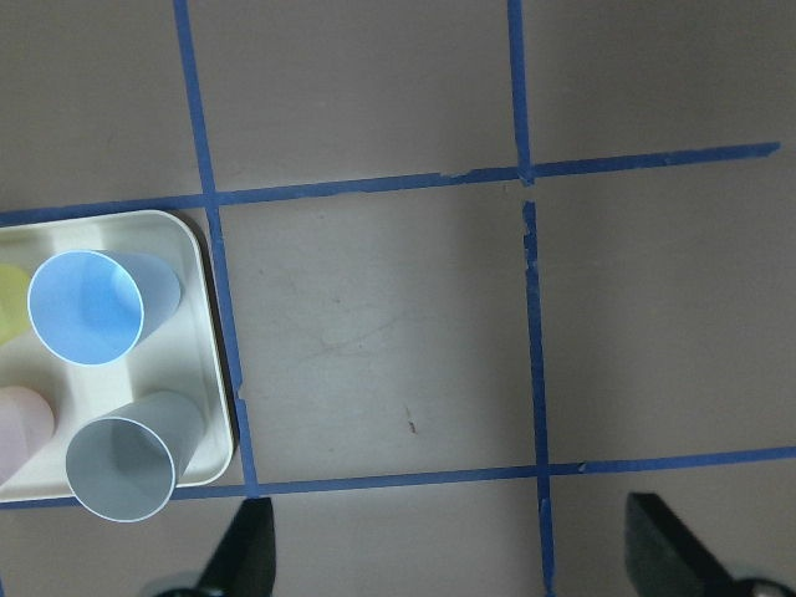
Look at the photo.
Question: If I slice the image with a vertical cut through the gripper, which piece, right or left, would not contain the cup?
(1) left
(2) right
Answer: (2) right

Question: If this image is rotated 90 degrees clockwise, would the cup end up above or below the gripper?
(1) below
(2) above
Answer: (2) above

